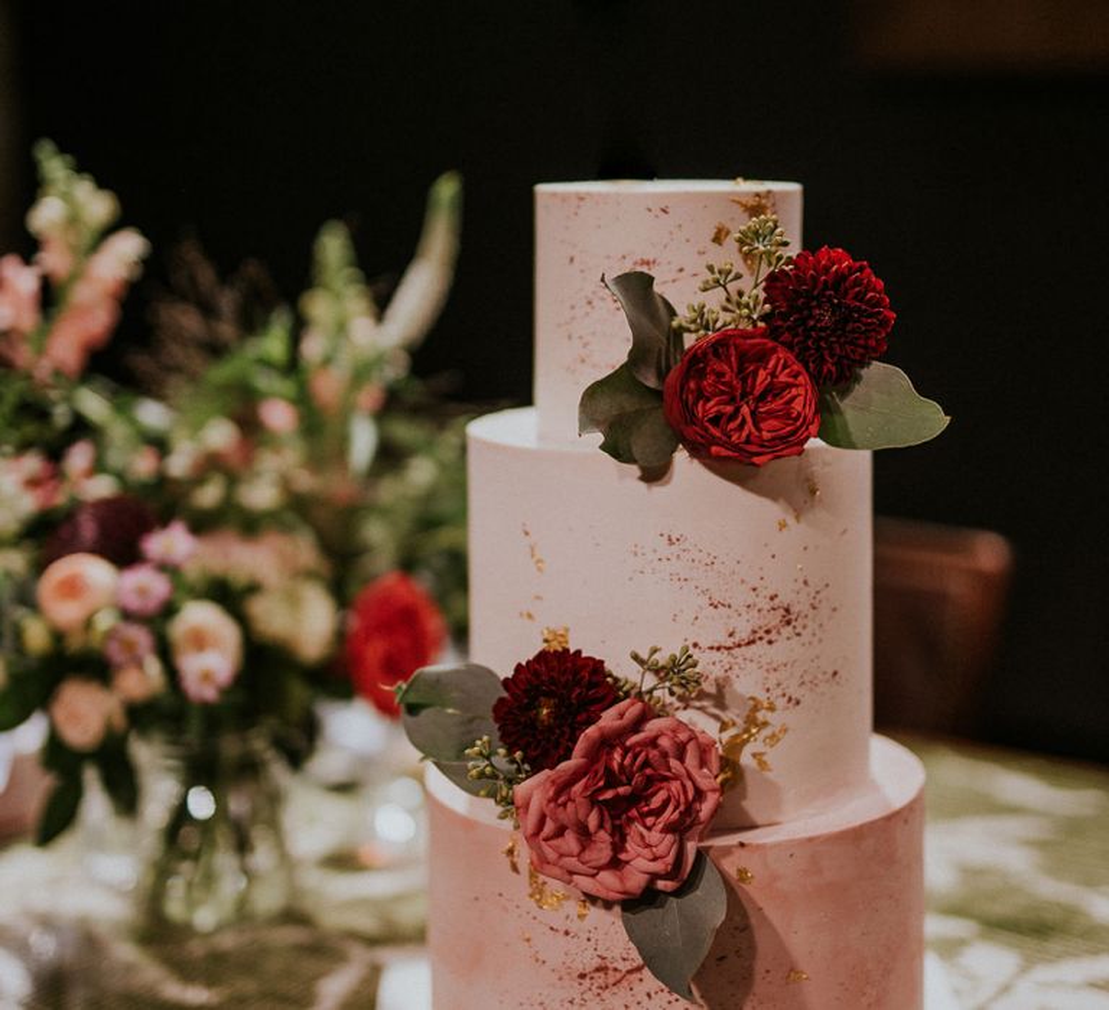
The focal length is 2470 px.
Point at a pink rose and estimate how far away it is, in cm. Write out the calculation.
Location: (623, 804)
Edge pixels: (539, 872), (706, 735)
Size in the image = √((706 - 539)² + (872 - 735)²) = 216 px
True size ≈ 8.4 cm
Depth = focal length × true size / size in the image = 2470 × 8.4 / 216 = 96.1 cm
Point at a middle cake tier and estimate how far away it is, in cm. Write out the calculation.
Location: (693, 593)
Edge pixels: (471, 466), (870, 697)
Size in the image = √((870 - 471)² + (697 - 466)²) = 461 px
True size ≈ 19.1 cm
Depth = focal length × true size / size in the image = 2470 × 19.1 / 461 = 102.3 cm
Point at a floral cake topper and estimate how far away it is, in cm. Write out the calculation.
Location: (758, 361)
Edge pixels: (585, 390), (885, 347)
Size in the image = √((885 - 585)² + (390 - 347)²) = 303 px
True size ≈ 12.1 cm
Depth = focal length × true size / size in the image = 2470 × 12.1 / 303 = 98.6 cm
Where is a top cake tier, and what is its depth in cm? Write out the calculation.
Location: (618, 248)
Edge pixels: (535, 381), (794, 182)
Size in the image = √((794 - 535)² + (381 - 182)²) = 327 px
True size ≈ 13.7 cm
Depth = focal length × true size / size in the image = 2470 × 13.7 / 327 = 103.5 cm
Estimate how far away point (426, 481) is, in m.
1.396
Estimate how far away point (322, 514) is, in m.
1.357
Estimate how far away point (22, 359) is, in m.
1.293
